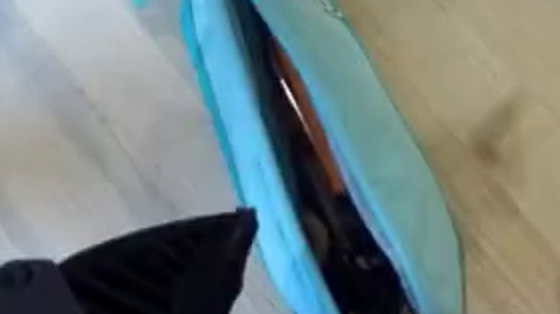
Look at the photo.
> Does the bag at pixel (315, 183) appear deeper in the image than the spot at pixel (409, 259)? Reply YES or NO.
YES
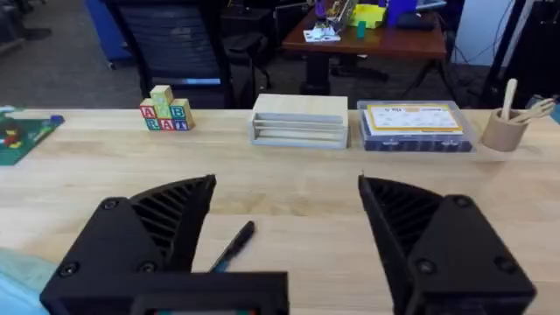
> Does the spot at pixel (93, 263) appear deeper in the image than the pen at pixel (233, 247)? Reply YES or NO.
NO
